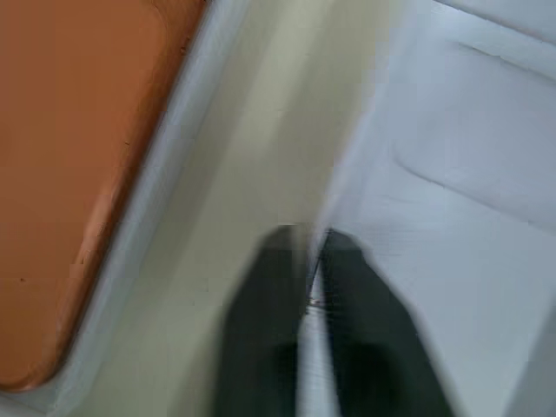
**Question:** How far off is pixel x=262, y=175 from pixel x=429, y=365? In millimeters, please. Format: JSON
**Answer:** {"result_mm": 67}

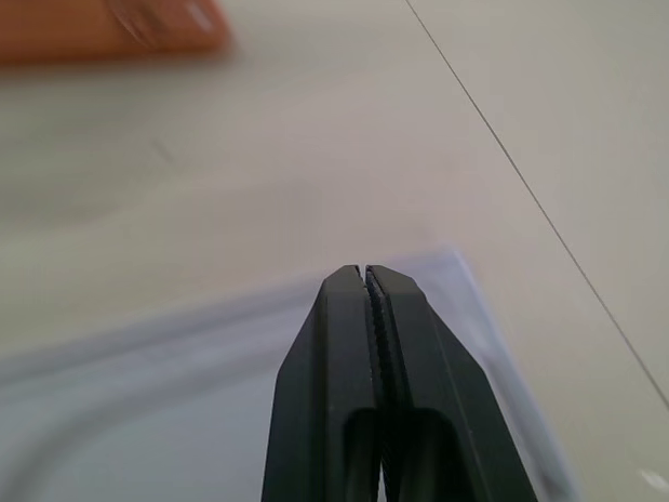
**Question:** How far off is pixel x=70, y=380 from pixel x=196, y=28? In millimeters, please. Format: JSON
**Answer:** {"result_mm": 162}

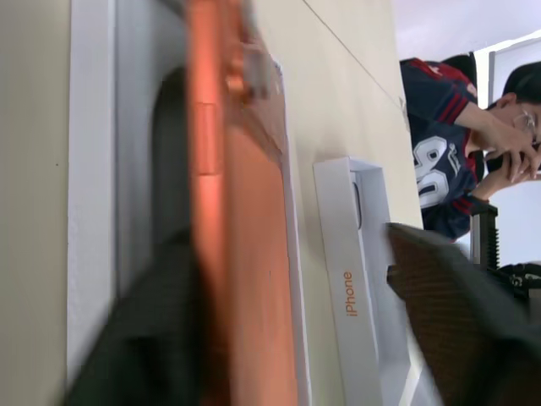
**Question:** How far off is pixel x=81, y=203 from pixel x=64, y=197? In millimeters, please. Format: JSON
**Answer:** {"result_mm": 4}

